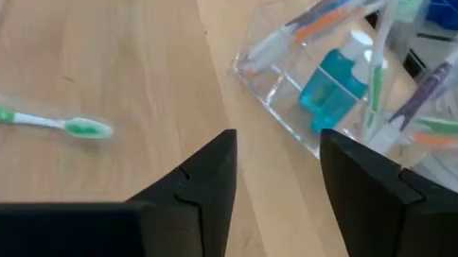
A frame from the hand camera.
Centering the claw on the white cap located at x=359, y=42 means moving it 82 mm right and 1 mm up.
Lining my fingers up with the toothbrush located at x=86, y=128 takes a sideways move of 130 mm left.
Counting only the direction the gripper points, the toothbrush located at x=86, y=128 is ahead of the jaw tips by 104 mm.
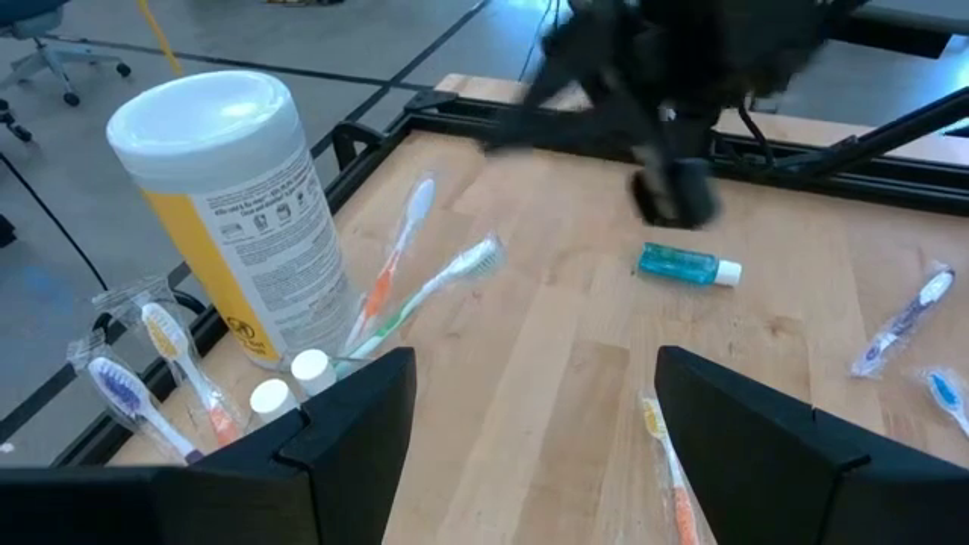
Centering the claw on the white canister located at x=206, y=138 means moving it 167 mm left and 36 mm up.
Lining my fingers up with the small toothpaste tube located at x=694, y=267 takes a sideways move of 178 mm right.
Counting only the direction the gripper points, the white canister located at x=206, y=138 is ahead of the jaw tips by 182 mm.
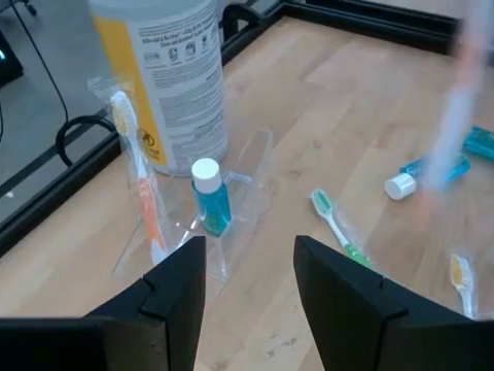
Lining my fingers up with the small blue bottle located at x=209, y=187 takes a sideways move of 18 mm left.
Counting only the direction the gripper points, the small blue bottle located at x=209, y=187 is ahead of the jaw tips by 164 mm.
